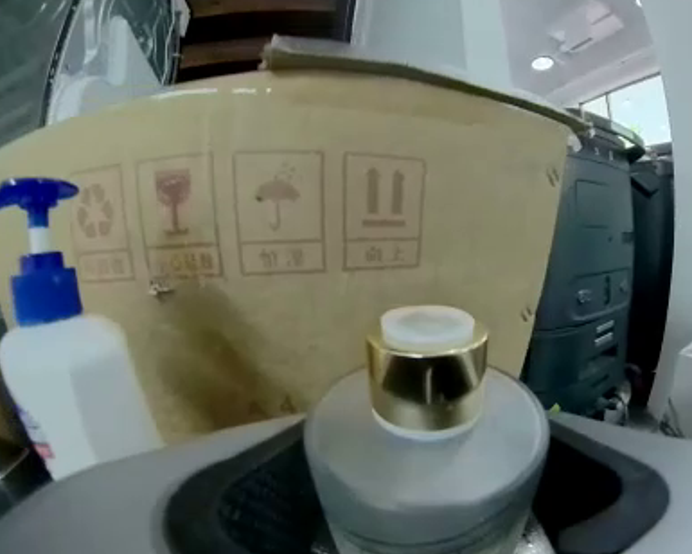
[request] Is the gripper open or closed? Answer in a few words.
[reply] Can't tell from this view.
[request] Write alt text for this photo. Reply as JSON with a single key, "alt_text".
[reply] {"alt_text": "Wrist-camera view of a frosted bottle with a gold collar and a white bottle with a blue pump in front of a cardboard box printed with handling symbols."}
[request] What distance separates the large cardboard box at (310, 281) from the camera, in centimeters? Round it.
[reply] That's 17 cm.
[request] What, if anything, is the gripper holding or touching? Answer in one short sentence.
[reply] A frosted grey bottle with a gold collar is right at the gripper, but it isn't clear whether it is being gripped.
